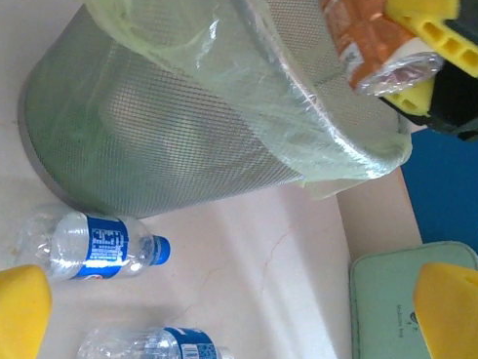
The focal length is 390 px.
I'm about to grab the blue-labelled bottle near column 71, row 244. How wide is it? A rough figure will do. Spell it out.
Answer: Five centimetres
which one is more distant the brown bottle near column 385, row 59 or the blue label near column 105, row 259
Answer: The blue label
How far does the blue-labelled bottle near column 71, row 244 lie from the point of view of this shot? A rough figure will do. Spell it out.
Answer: Thirty centimetres
